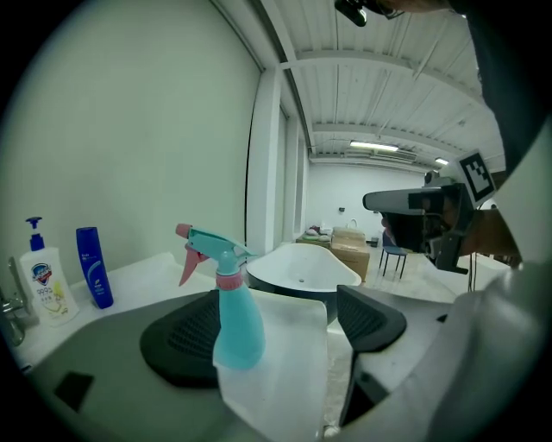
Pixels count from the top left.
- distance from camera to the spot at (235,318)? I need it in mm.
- In camera coordinates, the spot at (235,318) has a depth of 122mm.
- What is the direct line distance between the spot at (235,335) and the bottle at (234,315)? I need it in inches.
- The direct distance between the spot at (235,335) and the bottle at (234,315) works out to 1.1in.
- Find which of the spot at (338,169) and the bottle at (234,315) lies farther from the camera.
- As for the spot at (338,169) and the bottle at (234,315), the farther away is the spot at (338,169).
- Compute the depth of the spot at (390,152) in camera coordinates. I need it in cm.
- The spot at (390,152) appears at a camera distance of 266.8cm.
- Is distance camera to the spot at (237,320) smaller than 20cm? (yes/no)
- Yes.
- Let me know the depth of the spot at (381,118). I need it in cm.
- Seen from the camera, the spot at (381,118) lies at a depth of 173.4cm.
